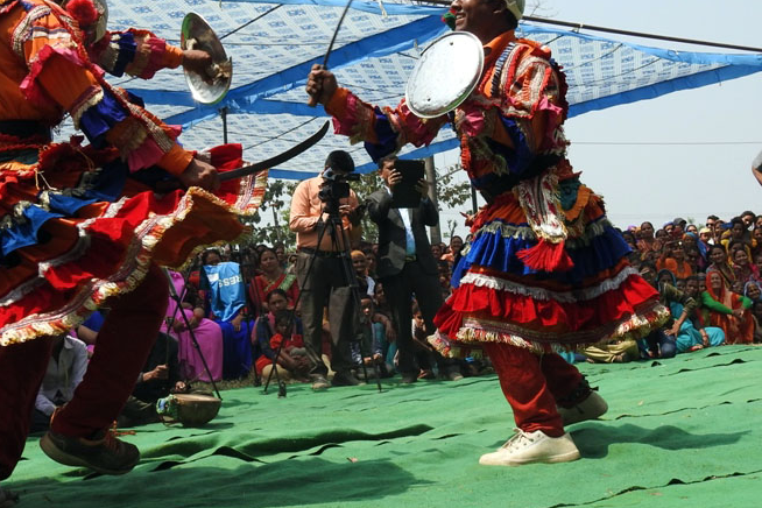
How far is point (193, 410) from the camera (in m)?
6.691
